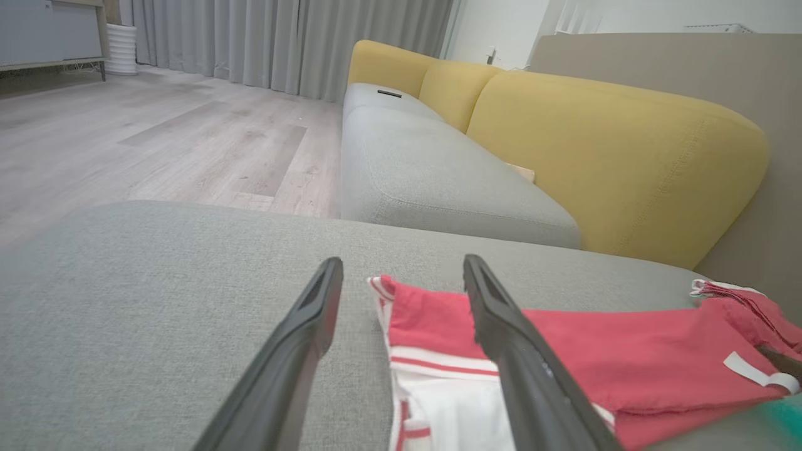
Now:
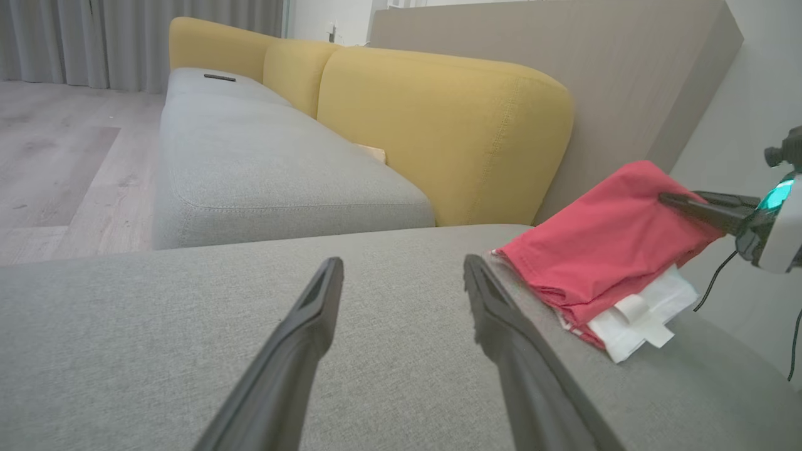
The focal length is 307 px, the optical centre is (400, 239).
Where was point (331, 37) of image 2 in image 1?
[489, 60]
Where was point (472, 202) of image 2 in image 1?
[626, 235]
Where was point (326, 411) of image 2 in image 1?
hidden
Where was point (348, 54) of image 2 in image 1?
[509, 78]
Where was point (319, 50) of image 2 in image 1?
[479, 72]
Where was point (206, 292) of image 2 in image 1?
[426, 258]
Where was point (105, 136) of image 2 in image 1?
[296, 133]
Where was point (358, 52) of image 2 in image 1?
[520, 77]
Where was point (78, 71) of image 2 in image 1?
[280, 79]
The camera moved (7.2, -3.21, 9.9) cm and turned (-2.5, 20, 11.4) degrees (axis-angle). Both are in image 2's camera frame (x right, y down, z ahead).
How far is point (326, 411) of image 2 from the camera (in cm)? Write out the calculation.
Same point in image 1: hidden, so can't triangulate
Estimated depth ≈ 18.8 cm
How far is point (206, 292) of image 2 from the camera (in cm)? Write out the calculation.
Same point in image 1: (426, 258)
Lens distortion: small
Corrected for the turn = (426, 258) rotated by (2.5, -20, -11.4) degrees = (320, 250)
Parallax in x = 320 - 206 = 114 px
Pixels from centre = 320 - 400 = -80 px
Depth = (focal length * move right - pixels from centre * move ahead) / parallax = (307 * 7.2 - (-80) * 9.9) / 114 = (2210.4 - (-792)) / 114 = 3002.4 / 114 = 26.3 cm
